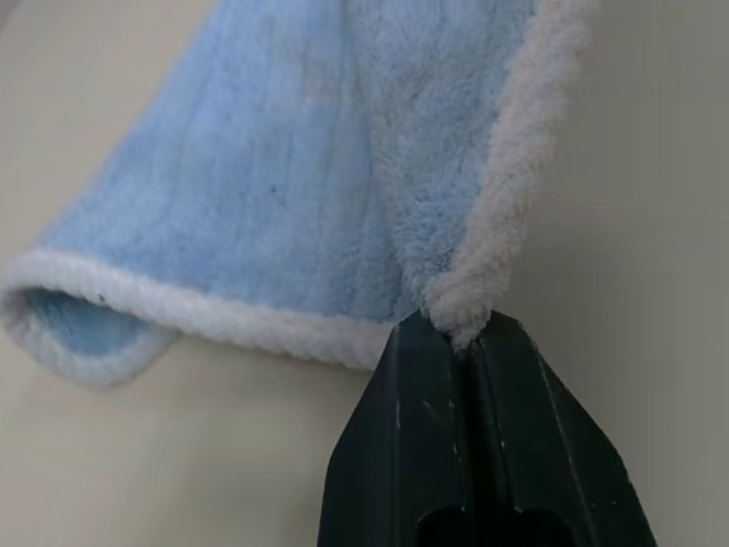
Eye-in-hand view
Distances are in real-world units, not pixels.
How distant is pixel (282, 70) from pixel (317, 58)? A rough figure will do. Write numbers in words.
eleven millimetres

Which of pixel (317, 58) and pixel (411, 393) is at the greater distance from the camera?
pixel (317, 58)

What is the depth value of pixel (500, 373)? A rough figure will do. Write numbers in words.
seventy-one millimetres

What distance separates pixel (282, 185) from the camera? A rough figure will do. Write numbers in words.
one hundred forty-one millimetres

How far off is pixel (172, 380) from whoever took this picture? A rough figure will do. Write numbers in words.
one hundred sixty-three millimetres

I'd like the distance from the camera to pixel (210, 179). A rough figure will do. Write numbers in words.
one hundred fifty-one millimetres

